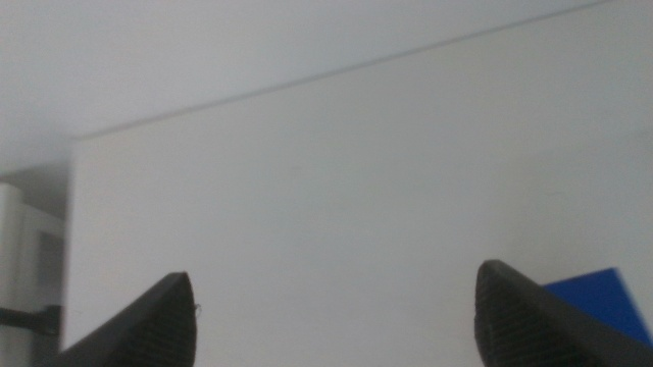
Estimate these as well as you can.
<question>Is the blue cube at <598, 300> on the gripper's right or left side? Reply in plain English.</question>
<answer>Relative to the gripper, the blue cube at <598, 300> is on the right.</answer>
<question>Along the line the hand is pointing, how far ahead of the fingertips does the blue cube at <598, 300> lie? Report lengths in millimeters. Reply in plain English.</question>
<answer>Only counting the approach direction, the blue cube at <598, 300> is forward of the fingertip plane by 128mm.</answer>
<question>In camera terms, does the TCP go up or down to point at the blue cube at <598, 300>? Reply in plain English.</question>
<answer>In the gripper's camera frame, the direction toward the blue cube at <598, 300> is down.</answer>
